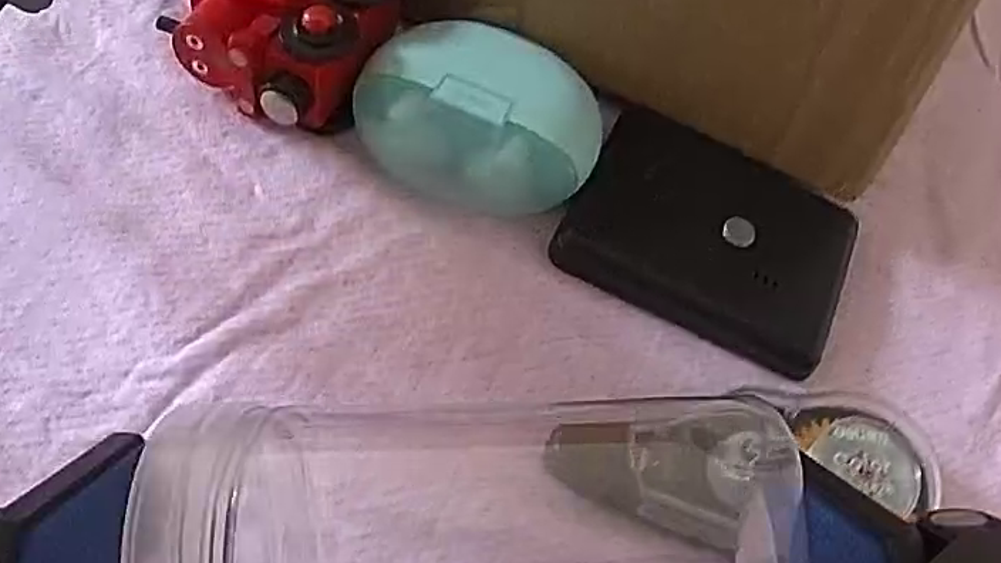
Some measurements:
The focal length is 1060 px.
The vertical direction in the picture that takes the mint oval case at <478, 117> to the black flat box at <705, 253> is down.
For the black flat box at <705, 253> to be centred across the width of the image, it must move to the left.
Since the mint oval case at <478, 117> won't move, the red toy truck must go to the right in the image to meet it.
